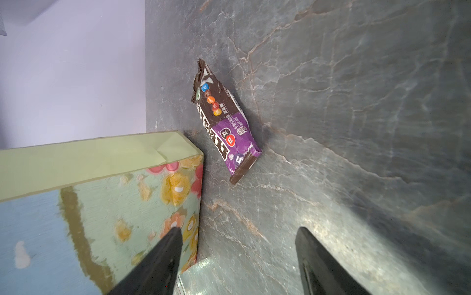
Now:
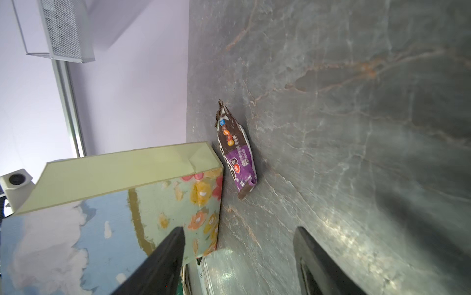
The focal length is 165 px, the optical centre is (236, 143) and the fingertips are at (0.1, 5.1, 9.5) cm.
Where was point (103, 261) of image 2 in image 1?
out of view
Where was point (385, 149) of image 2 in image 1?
out of view
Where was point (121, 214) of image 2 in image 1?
[48, 227]
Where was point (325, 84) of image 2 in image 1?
out of view
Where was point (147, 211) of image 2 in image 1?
[95, 219]
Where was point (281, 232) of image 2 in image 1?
[300, 209]
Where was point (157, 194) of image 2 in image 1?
[112, 193]
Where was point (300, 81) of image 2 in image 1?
[320, 1]
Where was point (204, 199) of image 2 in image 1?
[181, 197]
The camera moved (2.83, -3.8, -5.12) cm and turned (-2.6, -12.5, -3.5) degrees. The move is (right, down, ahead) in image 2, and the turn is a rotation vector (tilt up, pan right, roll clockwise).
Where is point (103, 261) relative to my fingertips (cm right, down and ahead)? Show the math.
In image 1: out of view, so can't triangulate
Estimated depth ~ 22.7 cm
Right of the camera ~ -18.4 cm
Down from the camera ~ 15.2 cm
From the fingertips = (right, down, depth) - fingertips = (-18.4, 15.2, 22.7) - (0.1, 5.1, 9.5) = (-18.5, 10.1, 13.2) cm
If I closed now, would that point be between the fingertips? no
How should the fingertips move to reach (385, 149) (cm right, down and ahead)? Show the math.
In image 1: out of view, so can't triangulate
Estimated depth ~ 9.0 cm
Right of the camera = (x - centre x) * depth / focal length = (385 - 236) * 9.0 / 165 = 8.1 cm
Down from the camera = (y - centre y) * depth / focal length = (149 - 143) * 9.0 / 165 = 0.3 cm
From the fingertips = (right, down, depth) - fingertips = (8.1, 0.3, 9.0) - (0.1, 5.1, 9.5) = (8.0, -4.8, -0.5) cm
If I closed now, would that point be between the fingertips? no
